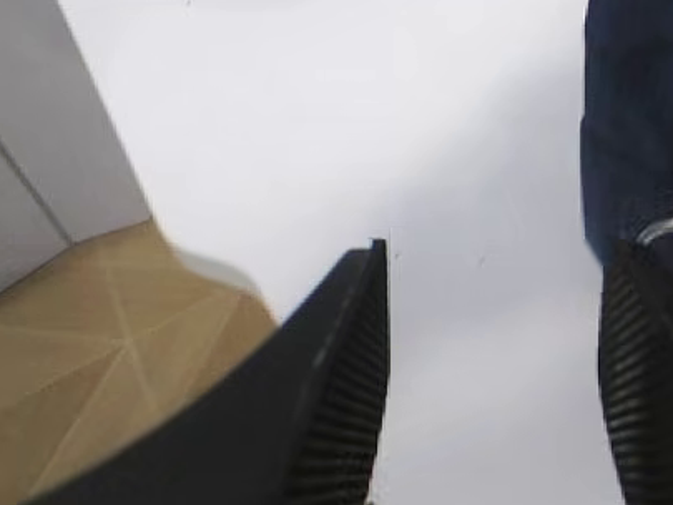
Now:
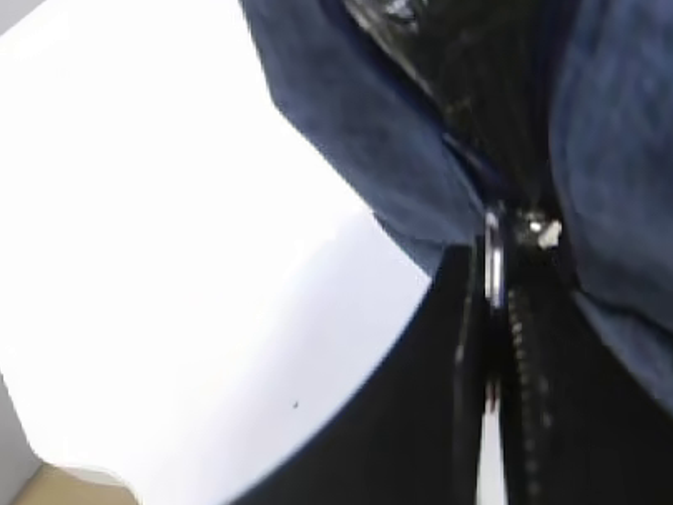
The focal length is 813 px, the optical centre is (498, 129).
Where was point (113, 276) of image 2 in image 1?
[238, 141]
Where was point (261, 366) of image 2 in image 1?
[366, 237]
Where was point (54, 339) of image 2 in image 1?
[179, 173]
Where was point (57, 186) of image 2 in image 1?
[186, 59]
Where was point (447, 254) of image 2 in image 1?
on the gripper
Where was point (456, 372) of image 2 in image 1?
on the gripper
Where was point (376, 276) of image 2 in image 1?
[472, 199]
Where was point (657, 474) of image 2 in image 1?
on the gripper
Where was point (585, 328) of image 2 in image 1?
on the gripper
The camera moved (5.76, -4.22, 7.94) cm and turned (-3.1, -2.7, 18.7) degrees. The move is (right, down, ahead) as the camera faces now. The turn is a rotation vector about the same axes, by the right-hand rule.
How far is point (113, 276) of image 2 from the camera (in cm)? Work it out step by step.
Same point in image 1: (238, 141)
Lens distortion: small
With the camera's turn undone = (238, 141) rotated by (3.1, 2.7, -18.7) degrees = (290, 173)
Disparity in x = 290 − 113 = 177 px
Pixels from centre = 290 − 498 = -208 px
Depth = (focal length × move right − pixels from centre × move ahead) / disparity = (813 × 5.76 − (-208) × 7.94) / 177 = (4682.88 − (-1651.52)) / 177 = 6334.4 / 177 = 35.8 cm
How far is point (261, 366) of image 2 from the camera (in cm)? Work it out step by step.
Same point in image 1: (366, 237)
Lens distortion: small
With the camera's turn undone = (366, 237) rotated by (3.1, 2.7, -18.7) degrees = (439, 223)
Disparity in x = 439 − 261 = 178 px
Pixels from centre = 439 − 498 = -59 px
Depth = (focal length × move right − pixels from centre × move ahead) / disparity = (813 × 5.76 − (-59) × 7.94) / 178 = (4682.88 − (-468.46)) / 178 = 5151.34 / 178 = 28.9 cm
